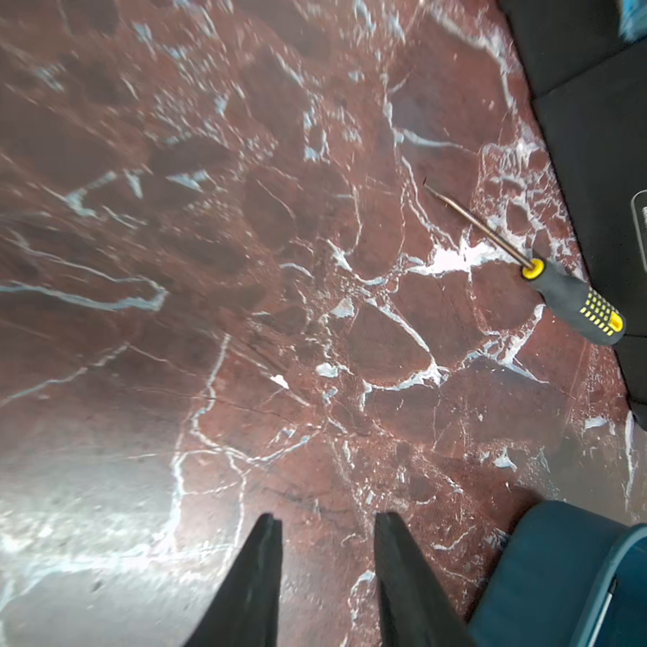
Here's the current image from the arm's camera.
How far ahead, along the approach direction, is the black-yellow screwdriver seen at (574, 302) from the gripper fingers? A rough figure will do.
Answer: Approximately 165 millimetres.
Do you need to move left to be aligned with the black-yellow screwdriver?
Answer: No.
